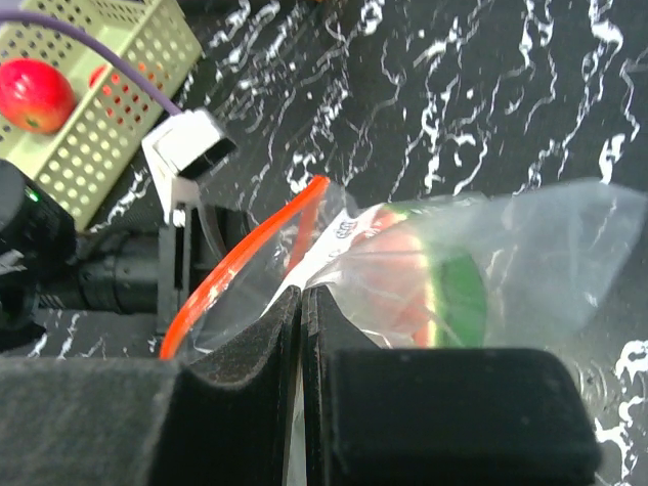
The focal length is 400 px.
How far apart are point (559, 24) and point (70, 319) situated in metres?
0.54

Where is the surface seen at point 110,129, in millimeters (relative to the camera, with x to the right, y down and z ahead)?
(-220, -117, 411)

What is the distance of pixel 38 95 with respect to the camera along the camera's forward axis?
45.3 centimetres

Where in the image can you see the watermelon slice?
(427, 283)

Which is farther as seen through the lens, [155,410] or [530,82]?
[530,82]

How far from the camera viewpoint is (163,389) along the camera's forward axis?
0.04 meters

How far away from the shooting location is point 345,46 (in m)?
0.42

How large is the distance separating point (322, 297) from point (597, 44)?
363mm

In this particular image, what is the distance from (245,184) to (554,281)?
0.28 m

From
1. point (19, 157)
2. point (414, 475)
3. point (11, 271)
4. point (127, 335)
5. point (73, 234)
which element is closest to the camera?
point (414, 475)

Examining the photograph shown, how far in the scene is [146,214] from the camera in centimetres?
41.7

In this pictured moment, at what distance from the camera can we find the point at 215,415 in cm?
4.8

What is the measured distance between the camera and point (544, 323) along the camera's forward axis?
0.29m

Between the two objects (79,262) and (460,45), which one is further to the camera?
(460,45)

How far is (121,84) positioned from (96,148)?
0.07 metres

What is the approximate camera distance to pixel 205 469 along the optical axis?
1.79 inches

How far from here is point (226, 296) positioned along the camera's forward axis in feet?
0.76

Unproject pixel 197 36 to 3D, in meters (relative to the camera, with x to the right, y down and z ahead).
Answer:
(-0.156, -0.254, 0.494)
